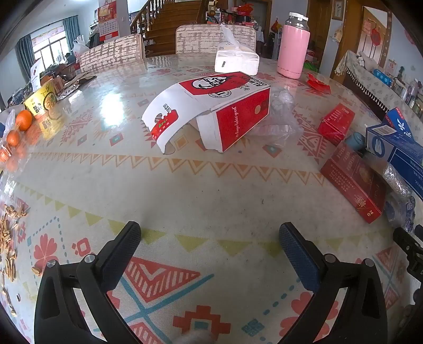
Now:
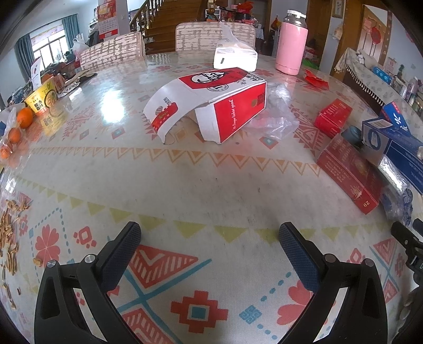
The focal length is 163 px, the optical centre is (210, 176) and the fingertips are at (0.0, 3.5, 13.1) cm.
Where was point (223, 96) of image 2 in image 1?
[226, 103]
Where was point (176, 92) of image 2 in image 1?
[177, 98]
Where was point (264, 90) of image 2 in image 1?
[268, 96]
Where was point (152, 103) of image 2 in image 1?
[151, 109]
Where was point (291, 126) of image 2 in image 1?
[295, 134]
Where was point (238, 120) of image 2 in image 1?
[241, 127]
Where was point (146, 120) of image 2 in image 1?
[145, 126]
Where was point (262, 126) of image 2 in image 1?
[266, 134]
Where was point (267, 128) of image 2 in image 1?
[271, 135]
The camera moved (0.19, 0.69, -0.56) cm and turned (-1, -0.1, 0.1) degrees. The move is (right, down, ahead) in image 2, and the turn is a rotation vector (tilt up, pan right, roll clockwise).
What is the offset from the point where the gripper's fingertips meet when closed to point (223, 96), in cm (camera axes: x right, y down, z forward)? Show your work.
Same point in image 1: (226, 103)
Lens distortion: small
Without the rotation = (226, 103) rotated by (1, 0.1, -0.1) degrees = (226, 100)
Disparity in y = 100 − 96 = 4 px, too small to triangulate
Estimated depth ≈ 12.6 cm
Right of the camera ≈ 1.1 cm
Down from the camera ≈ -6.8 cm
From the fingertips = (right, down, depth) − fingertips = (1.1, -6.8, 12.6) − (0.0, 3.5, 13.1) = (1.1, -10.3, -0.5) cm
Is that point where the fingertips would close? no
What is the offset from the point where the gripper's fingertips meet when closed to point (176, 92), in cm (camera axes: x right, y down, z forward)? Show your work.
Same point in image 1: (177, 98)
Lens distortion: too large to triangulate
Estimated depth ≈ 13.7 cm
Right of the camera ≈ -3.2 cm
Down from the camera ≈ -7.9 cm
From the fingertips = (right, down, depth) − fingertips = (-3.2, -7.9, 13.7) − (0.0, 3.5, 13.1) = (-3.2, -11.4, 0.6) cm
Is that point where the fingertips would close? no
